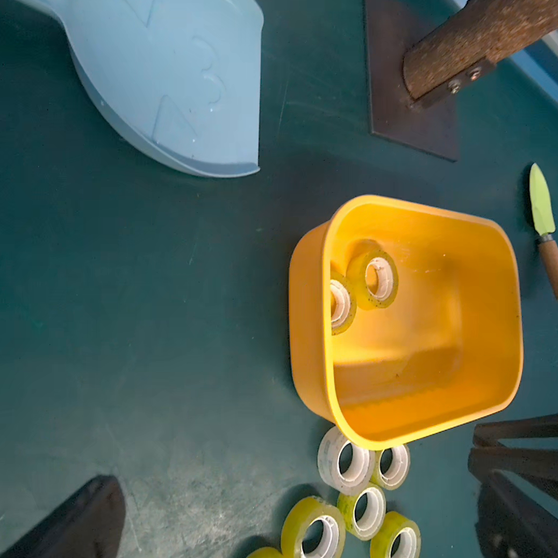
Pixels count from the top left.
**Align with the yellowish roll at column 373, row 277: left or right?
A. left
B. right**
B

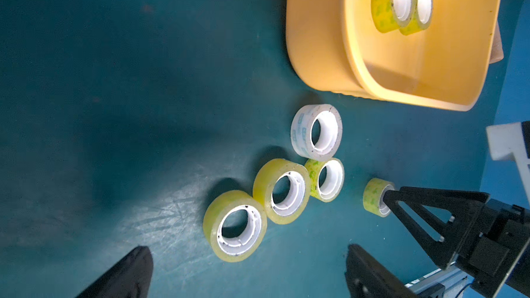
**Align with the tape roll at column 233, row 249: left or right?
A. left
B. right**
A

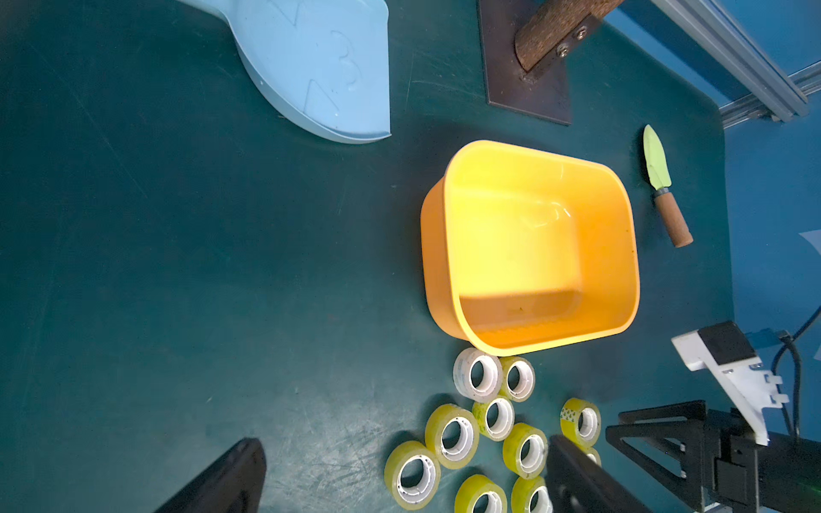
**Align with the tape roll at column 528, row 465: left or right?
A. right
B. left**
A

